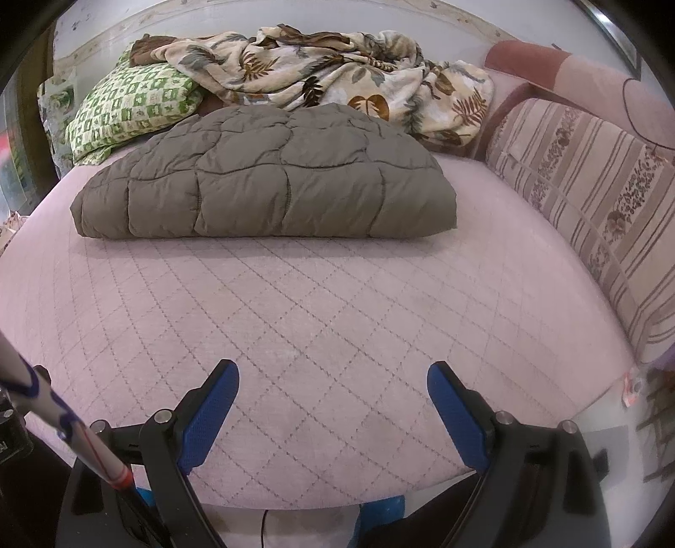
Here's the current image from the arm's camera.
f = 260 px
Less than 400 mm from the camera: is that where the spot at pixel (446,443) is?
Yes.
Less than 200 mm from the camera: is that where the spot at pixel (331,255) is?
No.
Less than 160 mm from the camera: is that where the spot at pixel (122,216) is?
No.
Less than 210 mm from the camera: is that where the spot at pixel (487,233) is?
No.
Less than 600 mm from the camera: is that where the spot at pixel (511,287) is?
Yes.
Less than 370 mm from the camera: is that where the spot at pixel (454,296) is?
Yes.
